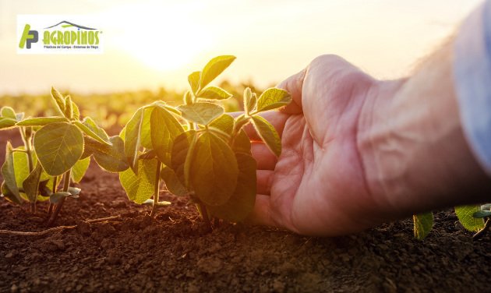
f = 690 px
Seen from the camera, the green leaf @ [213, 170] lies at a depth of 405 mm.
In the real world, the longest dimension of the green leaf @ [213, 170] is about 43 mm.
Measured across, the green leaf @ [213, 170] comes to 29 mm.
